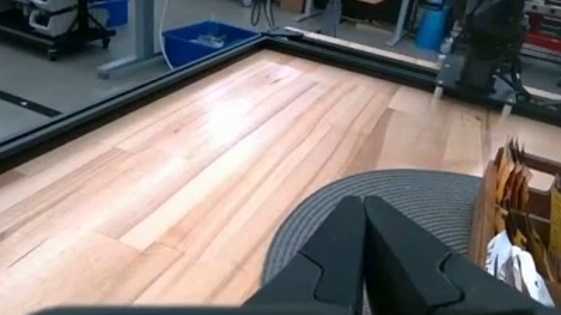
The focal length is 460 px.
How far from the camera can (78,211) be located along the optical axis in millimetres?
367

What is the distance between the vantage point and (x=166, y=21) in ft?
11.746

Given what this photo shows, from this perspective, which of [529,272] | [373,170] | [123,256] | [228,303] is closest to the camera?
[529,272]

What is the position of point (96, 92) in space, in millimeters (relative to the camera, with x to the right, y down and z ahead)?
(-1009, -364, 2598)

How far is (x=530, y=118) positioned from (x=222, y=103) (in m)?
0.470

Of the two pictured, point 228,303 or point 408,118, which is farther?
point 408,118

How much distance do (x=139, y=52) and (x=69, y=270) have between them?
9.563 ft

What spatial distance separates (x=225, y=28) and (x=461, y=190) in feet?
10.305

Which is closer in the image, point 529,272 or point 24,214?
point 529,272

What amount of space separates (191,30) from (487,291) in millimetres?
3347

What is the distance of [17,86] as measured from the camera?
2543mm

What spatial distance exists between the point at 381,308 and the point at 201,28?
3406 mm

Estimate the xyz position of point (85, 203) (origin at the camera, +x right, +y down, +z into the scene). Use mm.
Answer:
(-153, 36, 376)

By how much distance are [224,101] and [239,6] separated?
13.307ft

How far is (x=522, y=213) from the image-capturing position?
335 mm

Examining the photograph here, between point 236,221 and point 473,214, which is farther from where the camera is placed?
point 473,214

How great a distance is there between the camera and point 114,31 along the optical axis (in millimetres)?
3295

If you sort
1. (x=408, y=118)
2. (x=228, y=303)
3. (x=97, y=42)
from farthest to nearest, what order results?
(x=97, y=42) → (x=408, y=118) → (x=228, y=303)

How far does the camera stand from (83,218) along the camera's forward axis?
361mm

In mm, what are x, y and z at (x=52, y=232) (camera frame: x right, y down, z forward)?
(-162, 54, 344)

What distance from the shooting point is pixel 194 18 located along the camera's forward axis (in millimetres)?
3739

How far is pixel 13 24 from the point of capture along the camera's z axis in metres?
2.954

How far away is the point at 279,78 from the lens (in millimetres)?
686
